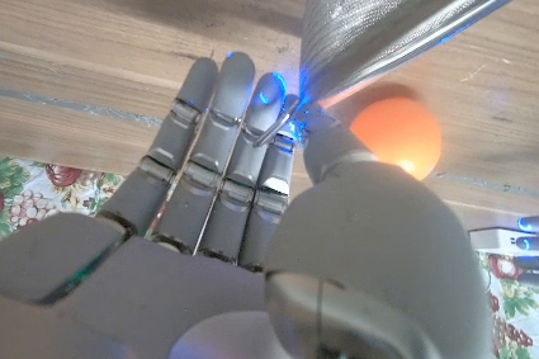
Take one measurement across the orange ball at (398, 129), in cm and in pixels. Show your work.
Physical size ≈ 6.8 cm
Opposite edges: (373, 104), (434, 165)
Size in pixels = √((434 - 373)² + (165 - 104)²) = 86 px
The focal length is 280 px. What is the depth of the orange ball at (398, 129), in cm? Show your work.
Distance = focal length · physical size / size in pixels = 280 · 6.8 / 86 = 22.1 cm
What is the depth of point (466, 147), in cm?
32.4
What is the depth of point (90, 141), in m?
0.410
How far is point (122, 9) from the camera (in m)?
0.193
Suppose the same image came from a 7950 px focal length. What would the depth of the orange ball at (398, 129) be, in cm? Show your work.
Distance = focal length · physical size / size in pixels = 7950 · 6.8 / 86 = 628.6 cm
